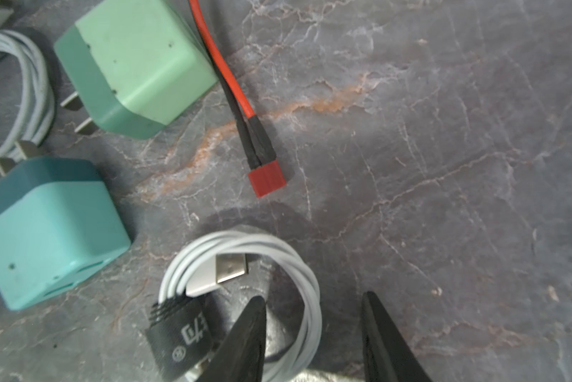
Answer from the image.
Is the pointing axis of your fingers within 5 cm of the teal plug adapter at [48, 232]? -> No.
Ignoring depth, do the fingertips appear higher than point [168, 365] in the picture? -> Yes.
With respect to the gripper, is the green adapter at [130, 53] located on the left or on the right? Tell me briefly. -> Should be left.
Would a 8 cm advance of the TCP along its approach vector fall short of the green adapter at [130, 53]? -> No.
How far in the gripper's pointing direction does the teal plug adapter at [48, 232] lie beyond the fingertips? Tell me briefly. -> 0.9 cm or so.
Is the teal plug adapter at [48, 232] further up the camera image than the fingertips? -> Yes.
